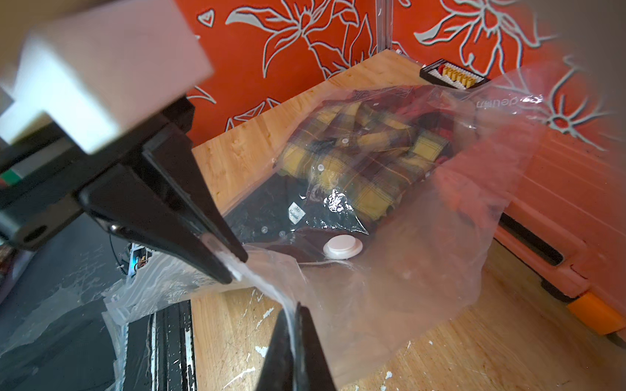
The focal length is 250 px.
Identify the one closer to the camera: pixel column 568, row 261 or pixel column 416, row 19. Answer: pixel column 568, row 261
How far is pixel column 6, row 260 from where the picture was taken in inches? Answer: 22.2 in
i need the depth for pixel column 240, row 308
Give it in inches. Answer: 16.5 in
